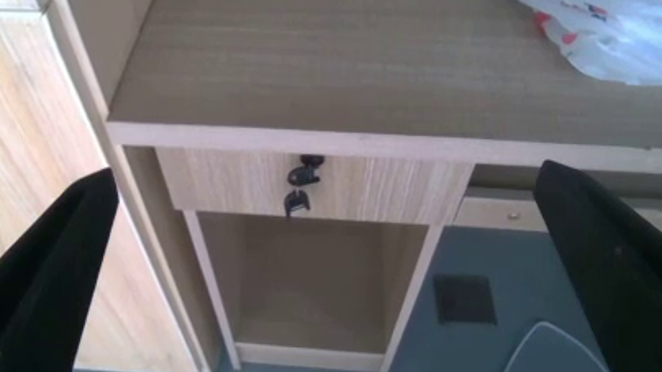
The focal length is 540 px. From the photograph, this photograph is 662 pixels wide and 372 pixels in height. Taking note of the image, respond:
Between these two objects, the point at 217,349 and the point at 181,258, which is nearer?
the point at 181,258

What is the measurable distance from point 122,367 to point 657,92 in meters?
0.92

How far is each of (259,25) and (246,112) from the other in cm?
12.1

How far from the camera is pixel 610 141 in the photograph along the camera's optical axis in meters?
0.46

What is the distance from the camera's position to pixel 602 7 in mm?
440

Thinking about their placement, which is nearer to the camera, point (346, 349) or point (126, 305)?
point (126, 305)

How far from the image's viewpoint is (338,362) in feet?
3.33

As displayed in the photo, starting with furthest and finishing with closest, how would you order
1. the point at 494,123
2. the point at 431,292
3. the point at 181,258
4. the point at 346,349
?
the point at 431,292, the point at 346,349, the point at 181,258, the point at 494,123

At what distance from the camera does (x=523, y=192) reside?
563 mm

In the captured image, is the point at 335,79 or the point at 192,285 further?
the point at 192,285

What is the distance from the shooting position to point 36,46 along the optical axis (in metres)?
0.39

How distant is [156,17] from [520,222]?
0.42m

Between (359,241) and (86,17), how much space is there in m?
0.77

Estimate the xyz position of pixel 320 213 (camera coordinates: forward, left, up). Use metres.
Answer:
(0.568, 0.012, -0.030)

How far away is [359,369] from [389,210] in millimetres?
581

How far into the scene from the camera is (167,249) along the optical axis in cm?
65.4

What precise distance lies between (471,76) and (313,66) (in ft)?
0.46

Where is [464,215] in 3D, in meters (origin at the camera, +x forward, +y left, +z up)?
(0.570, -0.136, -0.031)

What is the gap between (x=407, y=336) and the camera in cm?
112.1

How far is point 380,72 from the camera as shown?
1.644 ft

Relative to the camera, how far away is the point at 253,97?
476 millimetres

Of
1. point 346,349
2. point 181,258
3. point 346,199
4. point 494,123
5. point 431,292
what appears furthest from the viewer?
point 431,292

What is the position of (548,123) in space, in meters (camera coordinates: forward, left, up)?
(0.467, -0.177, 0.051)
